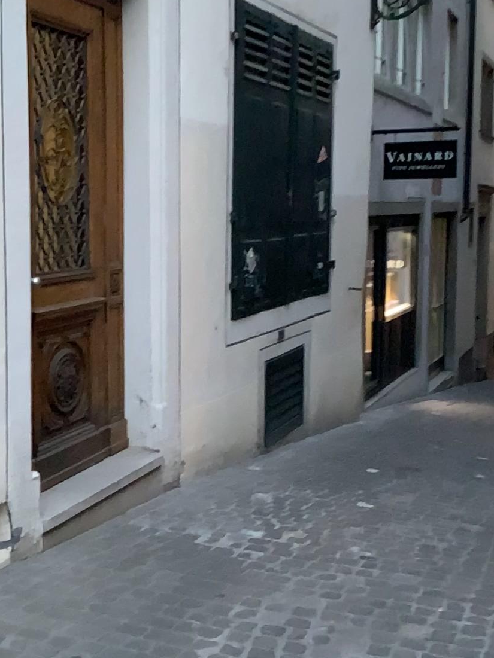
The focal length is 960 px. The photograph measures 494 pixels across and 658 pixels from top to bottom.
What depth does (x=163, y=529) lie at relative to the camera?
4.56 meters

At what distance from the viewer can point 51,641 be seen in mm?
3214

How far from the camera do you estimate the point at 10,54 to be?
143 inches

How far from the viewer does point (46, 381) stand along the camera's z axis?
14.7 feet

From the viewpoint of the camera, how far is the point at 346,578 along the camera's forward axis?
4.00 m

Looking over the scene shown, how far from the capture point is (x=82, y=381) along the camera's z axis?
15.8ft

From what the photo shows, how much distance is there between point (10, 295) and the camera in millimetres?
3728

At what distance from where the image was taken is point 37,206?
434 centimetres

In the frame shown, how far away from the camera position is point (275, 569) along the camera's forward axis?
4.07 meters
